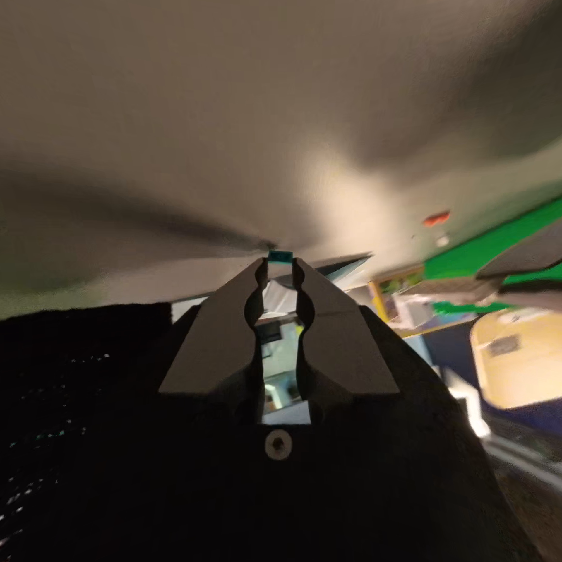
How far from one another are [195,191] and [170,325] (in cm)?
7.1

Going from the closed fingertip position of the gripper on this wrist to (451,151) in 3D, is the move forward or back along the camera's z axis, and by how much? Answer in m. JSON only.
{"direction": "back", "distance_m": 0.050}

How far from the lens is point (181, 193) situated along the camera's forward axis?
81mm

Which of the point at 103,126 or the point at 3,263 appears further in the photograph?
the point at 3,263

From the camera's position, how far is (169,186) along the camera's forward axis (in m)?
0.076

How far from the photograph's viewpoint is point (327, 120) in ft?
0.225

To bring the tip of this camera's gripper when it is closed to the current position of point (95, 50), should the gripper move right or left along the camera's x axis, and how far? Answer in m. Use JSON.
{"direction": "left", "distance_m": 0.031}

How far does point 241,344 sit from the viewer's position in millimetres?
78

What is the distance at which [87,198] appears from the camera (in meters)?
0.072

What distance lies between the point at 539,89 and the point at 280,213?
101mm

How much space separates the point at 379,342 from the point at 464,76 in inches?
3.21

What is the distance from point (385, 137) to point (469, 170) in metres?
0.081

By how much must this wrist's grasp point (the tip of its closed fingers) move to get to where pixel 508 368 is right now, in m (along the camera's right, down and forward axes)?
(0.538, 0.220, 0.405)

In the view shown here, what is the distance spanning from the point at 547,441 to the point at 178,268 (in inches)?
86.91

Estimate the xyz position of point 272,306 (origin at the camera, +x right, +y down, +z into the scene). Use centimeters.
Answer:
(-1.3, 4.0, 36.2)

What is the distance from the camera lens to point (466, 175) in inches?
5.23

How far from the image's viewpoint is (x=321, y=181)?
9.8cm

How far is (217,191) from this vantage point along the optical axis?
0.086 metres

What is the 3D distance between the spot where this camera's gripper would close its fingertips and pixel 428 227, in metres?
0.158

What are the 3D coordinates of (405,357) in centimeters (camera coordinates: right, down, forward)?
(3.9, 2.4, 7.4)

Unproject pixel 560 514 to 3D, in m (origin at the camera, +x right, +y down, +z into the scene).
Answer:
(2.593, 2.169, 2.188)

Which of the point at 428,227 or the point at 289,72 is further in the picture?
the point at 428,227

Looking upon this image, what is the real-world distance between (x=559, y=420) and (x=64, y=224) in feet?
7.520

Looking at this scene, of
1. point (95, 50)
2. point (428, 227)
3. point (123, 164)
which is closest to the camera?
point (95, 50)

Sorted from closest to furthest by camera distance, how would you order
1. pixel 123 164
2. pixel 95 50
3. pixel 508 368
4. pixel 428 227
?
1. pixel 95 50
2. pixel 123 164
3. pixel 428 227
4. pixel 508 368

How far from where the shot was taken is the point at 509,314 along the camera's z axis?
53.2 cm

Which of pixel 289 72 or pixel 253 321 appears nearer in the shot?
pixel 289 72
